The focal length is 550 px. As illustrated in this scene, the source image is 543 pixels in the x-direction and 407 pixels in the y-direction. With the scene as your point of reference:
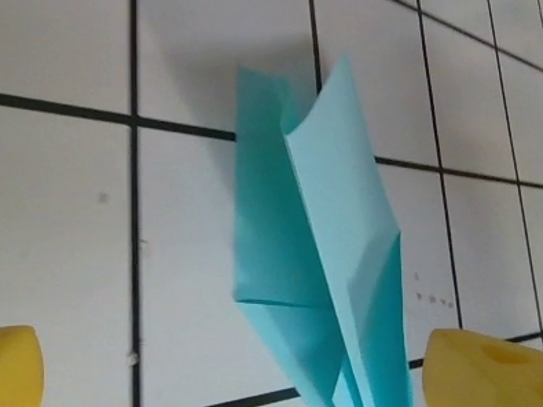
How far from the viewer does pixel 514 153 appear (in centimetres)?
39.6

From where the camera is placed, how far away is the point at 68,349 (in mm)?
160

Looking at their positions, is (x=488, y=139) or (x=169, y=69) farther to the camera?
(x=488, y=139)

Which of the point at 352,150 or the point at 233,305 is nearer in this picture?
the point at 233,305

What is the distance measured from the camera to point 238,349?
0.670 feet

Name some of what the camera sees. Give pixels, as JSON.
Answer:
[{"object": "plane", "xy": [325, 279]}]

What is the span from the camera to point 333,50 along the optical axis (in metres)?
0.270

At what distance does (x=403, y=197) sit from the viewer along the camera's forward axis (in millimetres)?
292

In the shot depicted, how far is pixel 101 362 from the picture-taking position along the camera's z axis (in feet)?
0.548

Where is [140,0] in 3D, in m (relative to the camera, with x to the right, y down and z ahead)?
(-0.049, -0.076, 0.194)

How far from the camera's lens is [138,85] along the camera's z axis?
188 millimetres

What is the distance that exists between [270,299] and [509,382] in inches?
5.75

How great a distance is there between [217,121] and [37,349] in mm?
133

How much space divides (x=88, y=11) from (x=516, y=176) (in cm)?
31.9

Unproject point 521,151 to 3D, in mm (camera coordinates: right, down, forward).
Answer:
(179, -38, 403)

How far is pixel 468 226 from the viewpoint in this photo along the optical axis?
334mm

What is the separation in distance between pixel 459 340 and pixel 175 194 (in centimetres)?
12.5

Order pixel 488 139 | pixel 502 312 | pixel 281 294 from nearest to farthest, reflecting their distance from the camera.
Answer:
pixel 281 294
pixel 502 312
pixel 488 139
